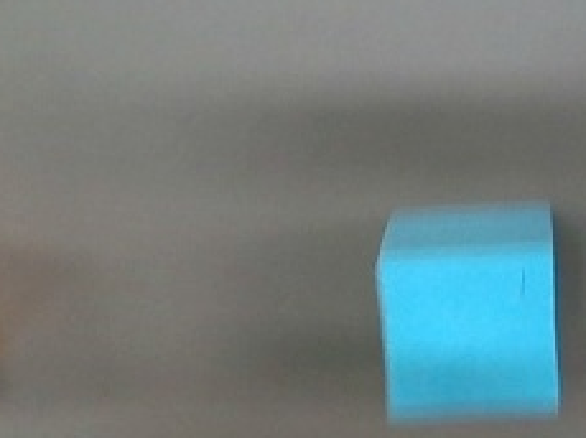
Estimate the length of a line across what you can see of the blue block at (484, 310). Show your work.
Physical size ≈ 6.0 cm
Opposite edges: (381, 315), (557, 308)
Size in the image = √((557 − 381)² + (315 − 308)²) = 176 px
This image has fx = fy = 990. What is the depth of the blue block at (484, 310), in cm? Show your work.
Depth = focal length × physical size ÷ size in the image = 990 × 6.0 ÷ 176 = 33.8 cm
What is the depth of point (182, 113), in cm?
38.0
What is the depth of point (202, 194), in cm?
39.1
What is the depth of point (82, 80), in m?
0.38
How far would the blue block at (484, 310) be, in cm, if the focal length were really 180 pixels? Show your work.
Depth = focal length × physical size ÷ size in the image = 180 × 6.0 ÷ 176 = 6.1 cm
